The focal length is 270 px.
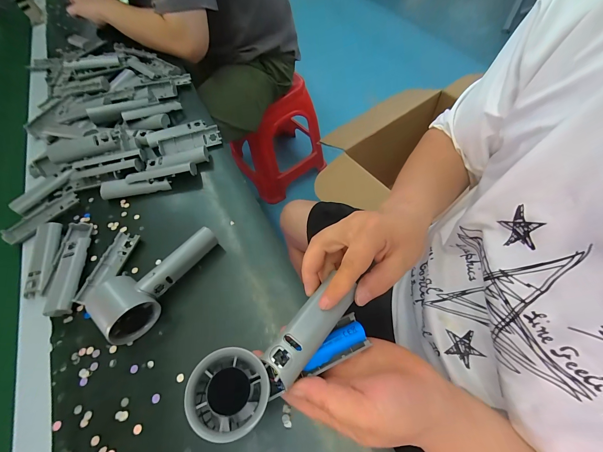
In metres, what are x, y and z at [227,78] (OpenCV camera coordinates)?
(-0.238, -0.472, 0.860)

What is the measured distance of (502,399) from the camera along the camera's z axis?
0.267 meters

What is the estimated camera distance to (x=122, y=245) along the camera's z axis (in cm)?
38.5

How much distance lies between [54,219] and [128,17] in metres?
0.584

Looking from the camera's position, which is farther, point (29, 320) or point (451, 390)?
point (29, 320)

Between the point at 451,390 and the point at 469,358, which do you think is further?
the point at 469,358

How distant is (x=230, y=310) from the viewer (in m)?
0.336

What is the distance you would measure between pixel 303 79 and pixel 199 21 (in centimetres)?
54.8

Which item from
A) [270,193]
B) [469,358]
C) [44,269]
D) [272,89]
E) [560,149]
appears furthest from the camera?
[270,193]

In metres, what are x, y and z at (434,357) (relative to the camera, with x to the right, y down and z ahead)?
(0.160, 0.158, 0.323)

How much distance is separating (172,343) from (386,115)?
115.2 cm

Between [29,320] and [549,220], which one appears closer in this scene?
[549,220]

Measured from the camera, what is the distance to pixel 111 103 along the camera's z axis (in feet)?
1.724

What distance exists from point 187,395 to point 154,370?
15.7cm

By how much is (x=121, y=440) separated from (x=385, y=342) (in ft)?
0.926

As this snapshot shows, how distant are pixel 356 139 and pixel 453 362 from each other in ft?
3.285

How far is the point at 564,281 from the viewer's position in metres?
0.210

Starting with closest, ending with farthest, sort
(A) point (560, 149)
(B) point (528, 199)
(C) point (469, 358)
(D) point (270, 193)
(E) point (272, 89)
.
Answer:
(A) point (560, 149), (B) point (528, 199), (C) point (469, 358), (E) point (272, 89), (D) point (270, 193)

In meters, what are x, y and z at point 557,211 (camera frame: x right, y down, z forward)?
(0.206, -0.012, 0.217)

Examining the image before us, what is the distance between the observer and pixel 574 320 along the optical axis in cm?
19.5

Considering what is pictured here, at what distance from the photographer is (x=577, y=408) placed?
0.187 meters

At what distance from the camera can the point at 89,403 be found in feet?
0.951

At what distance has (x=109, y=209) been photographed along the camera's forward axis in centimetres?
42.6
